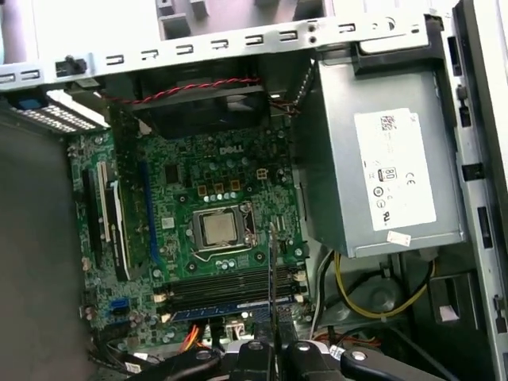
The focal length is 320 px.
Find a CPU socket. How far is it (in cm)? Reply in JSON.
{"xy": [223, 230], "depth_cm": 34.1}
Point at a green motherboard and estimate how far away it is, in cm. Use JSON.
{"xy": [200, 198], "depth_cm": 34.8}
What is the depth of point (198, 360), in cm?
10.2
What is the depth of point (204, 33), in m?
0.362
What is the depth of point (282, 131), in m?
0.351
